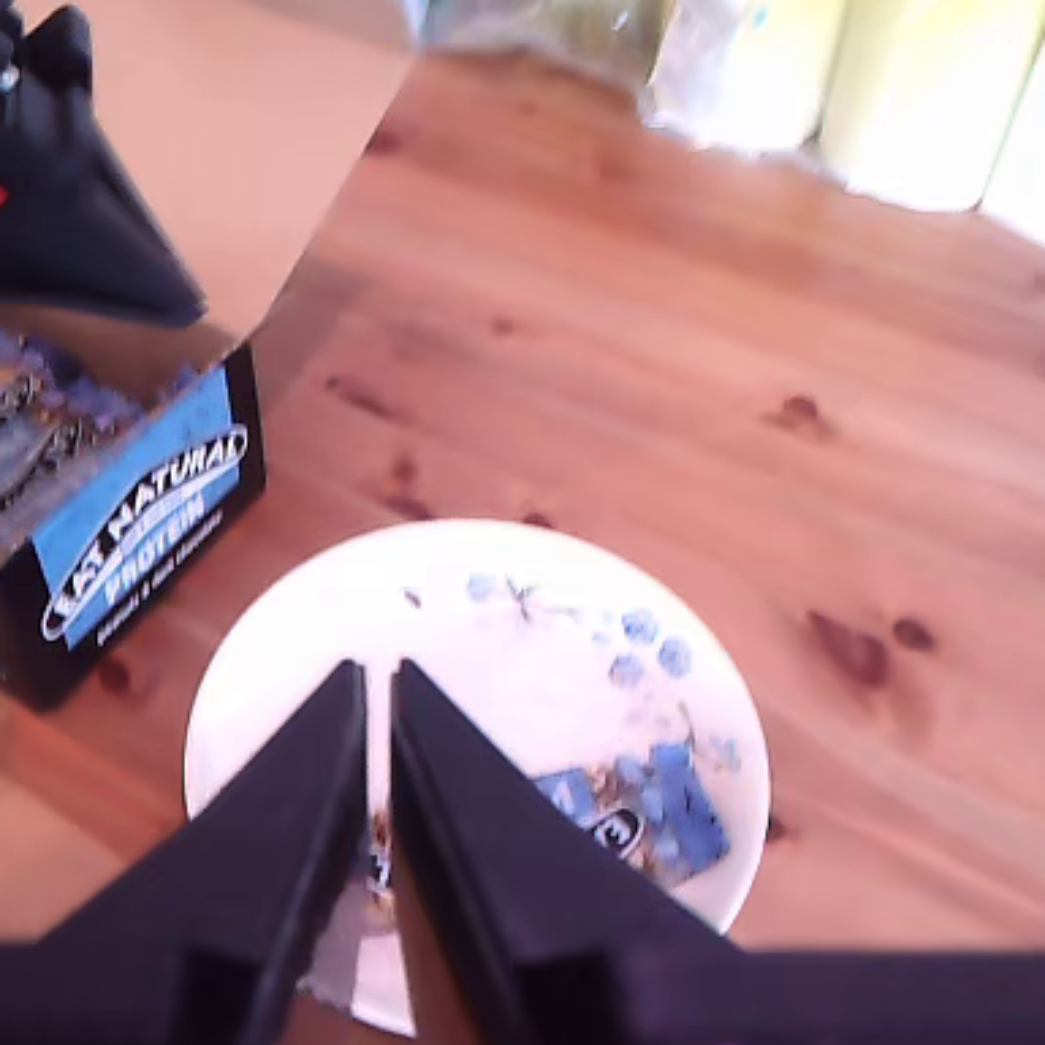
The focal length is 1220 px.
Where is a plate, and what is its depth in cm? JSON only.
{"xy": [560, 644], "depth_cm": 46.8}
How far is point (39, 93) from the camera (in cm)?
28.3
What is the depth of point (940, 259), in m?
0.650
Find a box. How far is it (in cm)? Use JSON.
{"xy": [251, 69], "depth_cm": 52.6}
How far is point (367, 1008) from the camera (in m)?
0.360
